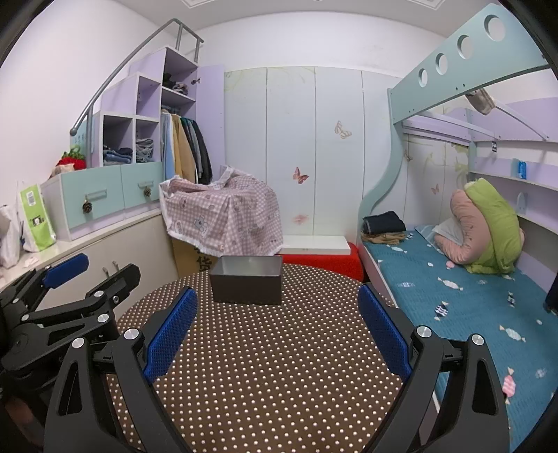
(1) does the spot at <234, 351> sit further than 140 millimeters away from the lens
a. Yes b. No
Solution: a. Yes
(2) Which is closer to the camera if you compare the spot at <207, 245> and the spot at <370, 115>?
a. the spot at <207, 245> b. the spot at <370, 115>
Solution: a. the spot at <207, 245>
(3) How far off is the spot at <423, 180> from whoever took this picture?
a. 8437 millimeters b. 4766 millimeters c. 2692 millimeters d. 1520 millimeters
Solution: d. 1520 millimeters
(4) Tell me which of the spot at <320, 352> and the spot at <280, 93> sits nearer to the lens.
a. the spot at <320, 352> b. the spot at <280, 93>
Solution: a. the spot at <320, 352>
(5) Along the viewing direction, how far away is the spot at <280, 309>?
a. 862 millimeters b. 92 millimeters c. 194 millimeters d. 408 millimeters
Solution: d. 408 millimeters
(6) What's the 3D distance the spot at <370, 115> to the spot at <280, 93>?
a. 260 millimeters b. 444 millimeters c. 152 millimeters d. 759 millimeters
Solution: d. 759 millimeters
